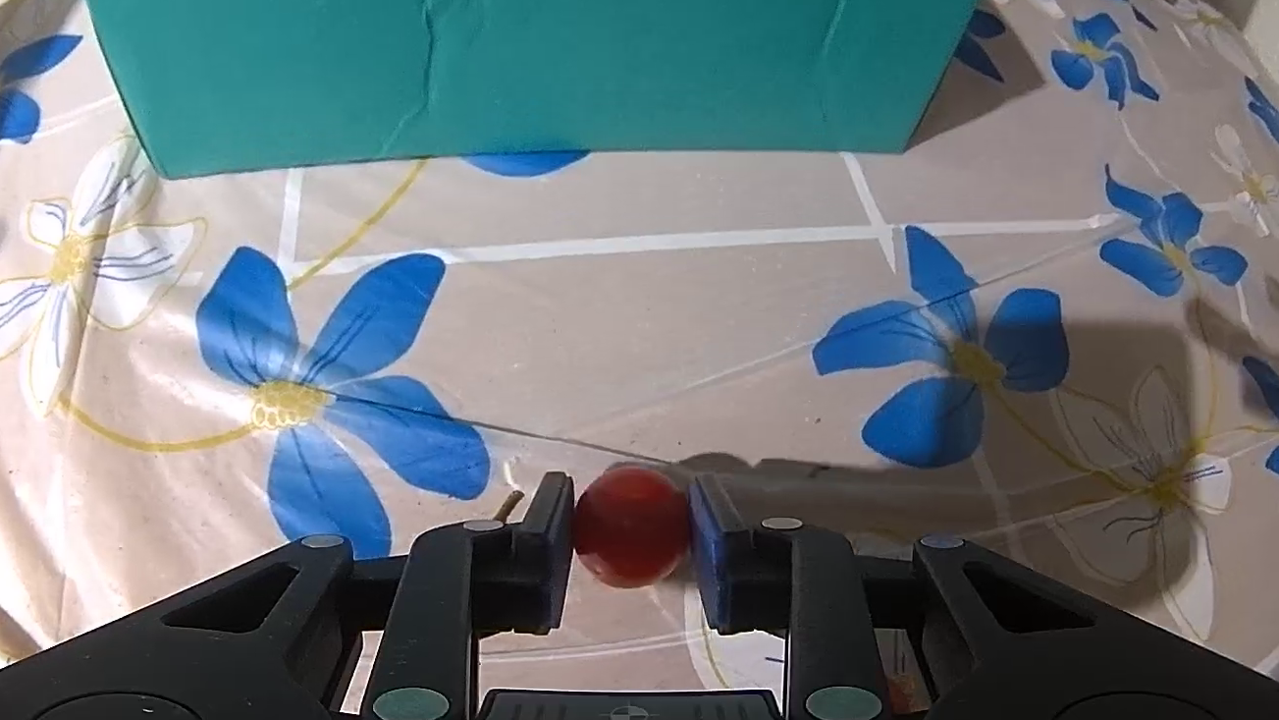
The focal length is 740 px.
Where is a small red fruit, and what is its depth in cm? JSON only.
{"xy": [630, 539], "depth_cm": 13.7}
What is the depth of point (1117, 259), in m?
0.260
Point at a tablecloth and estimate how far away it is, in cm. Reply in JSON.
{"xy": [625, 316], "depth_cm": 21.5}
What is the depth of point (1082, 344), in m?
0.233
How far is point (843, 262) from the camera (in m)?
0.237
